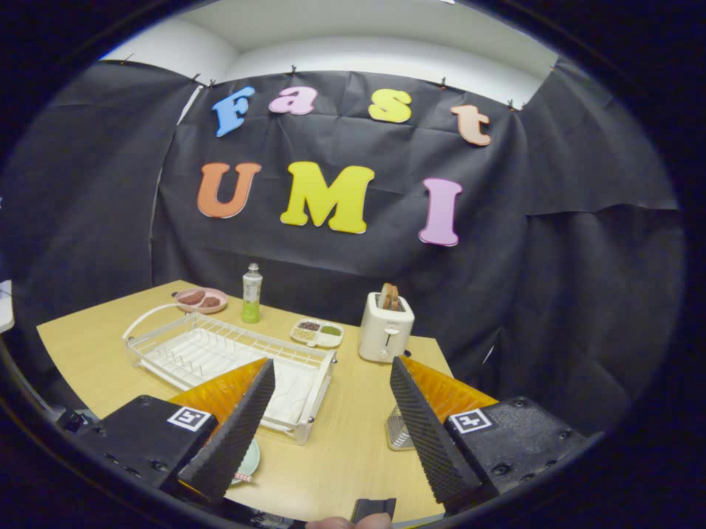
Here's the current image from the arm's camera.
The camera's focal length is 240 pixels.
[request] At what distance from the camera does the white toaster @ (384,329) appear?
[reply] Around 58.3 centimetres.
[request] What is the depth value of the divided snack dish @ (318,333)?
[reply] Around 69.1 centimetres.
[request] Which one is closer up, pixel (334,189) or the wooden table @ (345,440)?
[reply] The wooden table @ (345,440).
